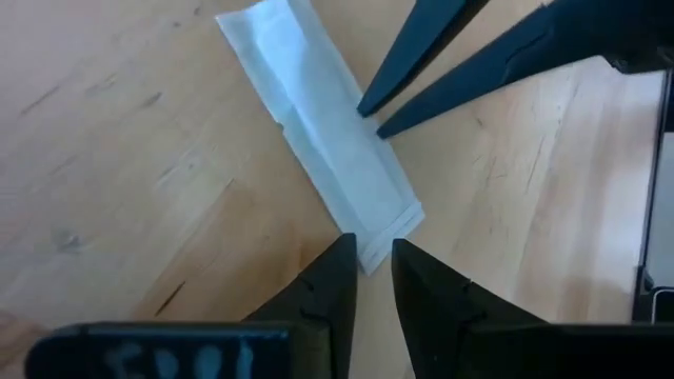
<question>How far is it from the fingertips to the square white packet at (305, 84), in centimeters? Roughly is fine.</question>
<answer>Approximately 6 cm</answer>
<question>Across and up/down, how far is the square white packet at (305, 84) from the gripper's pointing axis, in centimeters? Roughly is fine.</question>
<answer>Left by 2 cm; up by 5 cm</answer>
